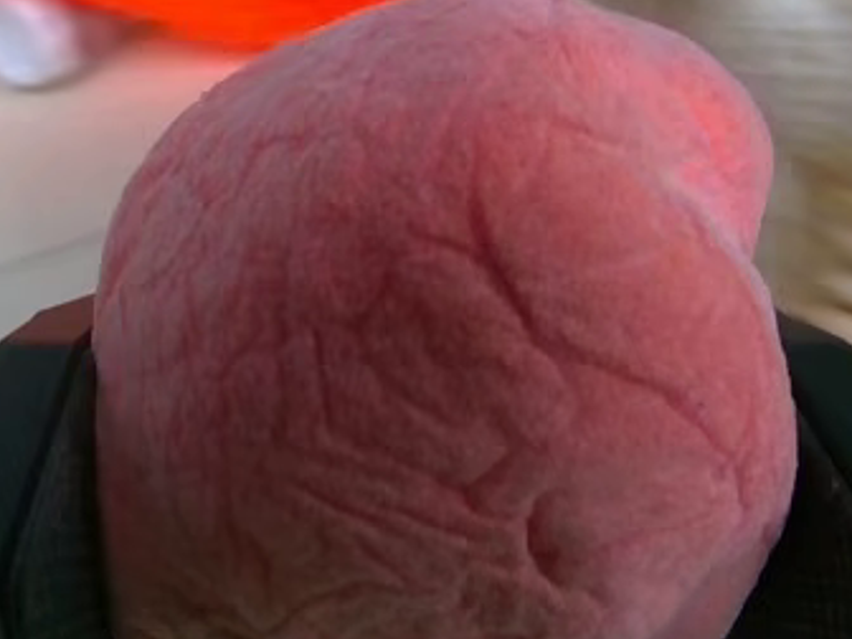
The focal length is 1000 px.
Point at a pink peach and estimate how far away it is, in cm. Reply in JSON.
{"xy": [447, 396], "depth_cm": 6.0}
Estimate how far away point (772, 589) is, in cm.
7.1
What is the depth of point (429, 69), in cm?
6.6
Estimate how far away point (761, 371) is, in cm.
6.4
